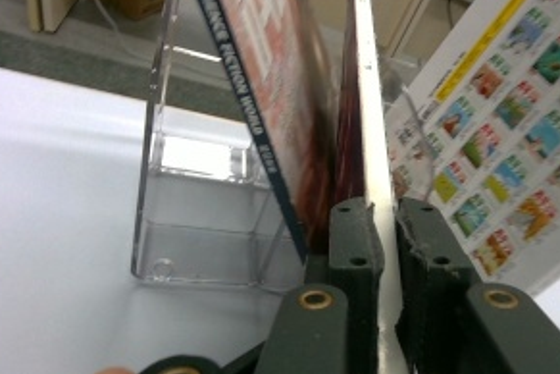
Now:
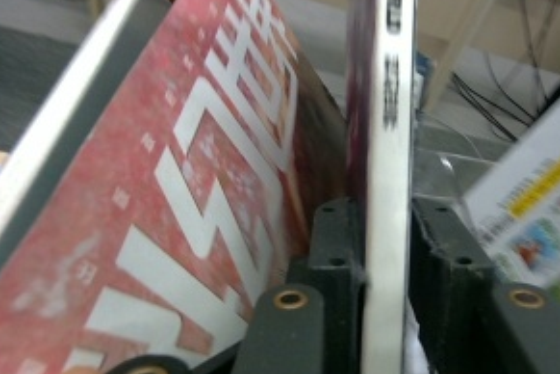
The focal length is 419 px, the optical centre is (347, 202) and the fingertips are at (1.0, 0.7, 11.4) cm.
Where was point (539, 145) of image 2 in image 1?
[456, 43]
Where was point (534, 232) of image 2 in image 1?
[454, 109]
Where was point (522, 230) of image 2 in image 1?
[446, 110]
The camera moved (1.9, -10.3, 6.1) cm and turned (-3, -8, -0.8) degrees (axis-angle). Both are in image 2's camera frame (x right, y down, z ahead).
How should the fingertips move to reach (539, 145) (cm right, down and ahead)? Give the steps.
In image 1: (456, 43)
Lens distortion: small
With the camera's turn undone = (456, 43) rotated by (3, 8, 0.8) degrees = (527, 11)
Parallax in y = 11 − 145 = -134 px
Pixels from centre = 11 − 202 = -191 px
Depth = (focal length × move down − pixels from centre × move ahead) / parallax = (419 × (-10.3) − (-191) × 6.1) / (-134) = (-4315.7 − (-1165.1)) / (-134) = -3150.6 / (-134) = 23.5 cm
Right of the camera = (x − centre x) × depth / focal length = (539 − 347) × 23.5 / 419 = 10.8 cm
Down from the camera = (y − centre y) × depth / focal length = (145 − 202) × 23.5 / 419 = -3.2 cm
From the fingertips = (right, down, depth) − fingertips = (10.8, -3.2, 23.5) − (1.0, 0.7, 11.4) = (9.8, -3.9, 12.1) cm
Between the fingers? no
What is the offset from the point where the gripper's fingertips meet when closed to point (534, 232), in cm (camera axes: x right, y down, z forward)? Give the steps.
In image 1: (454, 109)
Lens distortion: small
With the camera's turn undone = (454, 109) rotated by (3, 8, 0.8) degrees = (523, 83)
Parallax in y = 83 − 232 = -149 px
Pixels from centre = 83 − 202 = -119 px
Depth = (focal length × move down − pixels from centre × move ahead) / parallax = (419 × (-10.3) − (-119) × 6.1) / (-149) = (-4315.7 − (-725.9)) / (-149) = -3589.8 / (-149) = 24.1 cm
Right of the camera = (x − centre x) × depth / focal length = (534 − 347) × 24.1 / 419 = 10.8 cm
Down from the camera = (y − centre y) × depth / focal length = (232 − 202) × 24.1 / 419 = 1.7 cm
From the fingertips = (right, down, depth) − fingertips = (10.8, 1.7, 24.1) − (1.0, 0.7, 11.4) = (9.8, 1.0, 12.7) cm
Between the fingers? no
